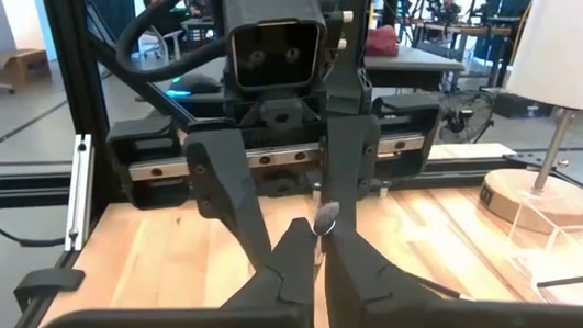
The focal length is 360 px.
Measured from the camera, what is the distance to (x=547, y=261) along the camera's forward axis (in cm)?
42.6

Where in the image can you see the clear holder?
(574, 248)

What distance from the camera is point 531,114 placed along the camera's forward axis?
12.404 feet

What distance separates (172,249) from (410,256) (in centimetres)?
28.6

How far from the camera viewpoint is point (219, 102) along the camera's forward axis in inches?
32.48

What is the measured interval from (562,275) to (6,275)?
6.170ft

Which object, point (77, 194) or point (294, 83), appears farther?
point (77, 194)

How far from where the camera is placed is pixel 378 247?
17.39 inches

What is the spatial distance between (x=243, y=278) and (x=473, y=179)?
425 mm

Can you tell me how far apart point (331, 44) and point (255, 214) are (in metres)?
0.10

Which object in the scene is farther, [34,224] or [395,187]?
[395,187]

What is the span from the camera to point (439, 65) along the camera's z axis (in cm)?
86.1

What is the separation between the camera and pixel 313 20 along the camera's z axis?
169 mm

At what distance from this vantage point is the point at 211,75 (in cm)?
88.9

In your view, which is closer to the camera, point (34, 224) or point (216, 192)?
point (216, 192)

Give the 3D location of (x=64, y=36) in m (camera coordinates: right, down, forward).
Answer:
(-0.267, -0.150, 0.410)

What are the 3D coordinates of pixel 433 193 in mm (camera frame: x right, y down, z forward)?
(225, 47, 571)

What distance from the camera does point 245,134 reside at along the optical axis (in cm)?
20.2
